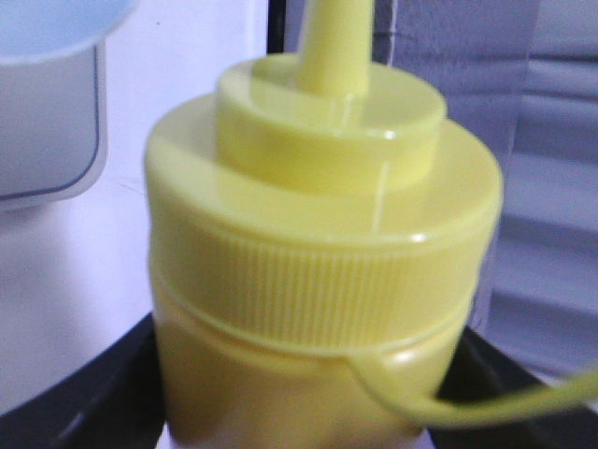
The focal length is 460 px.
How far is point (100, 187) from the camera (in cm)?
23.7
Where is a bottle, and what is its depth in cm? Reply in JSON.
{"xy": [324, 210], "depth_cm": 6.4}
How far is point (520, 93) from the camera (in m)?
0.774
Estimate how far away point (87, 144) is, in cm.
18.8
